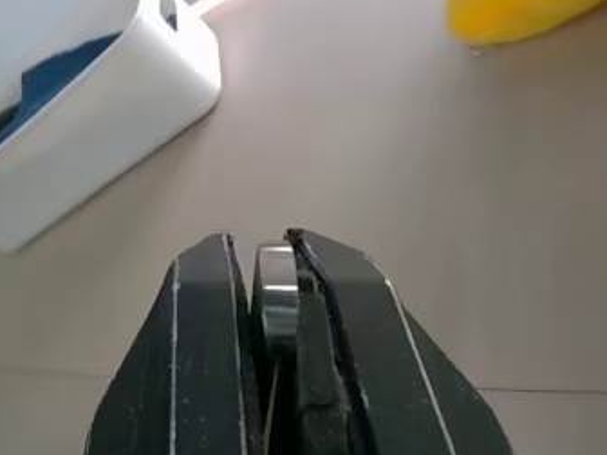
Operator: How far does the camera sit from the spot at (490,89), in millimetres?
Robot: 344
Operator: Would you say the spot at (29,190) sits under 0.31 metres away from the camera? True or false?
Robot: False
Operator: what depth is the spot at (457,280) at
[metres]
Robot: 0.308
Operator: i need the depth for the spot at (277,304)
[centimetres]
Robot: 7.3
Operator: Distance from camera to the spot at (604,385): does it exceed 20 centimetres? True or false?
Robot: True
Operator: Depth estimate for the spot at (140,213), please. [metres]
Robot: 0.488
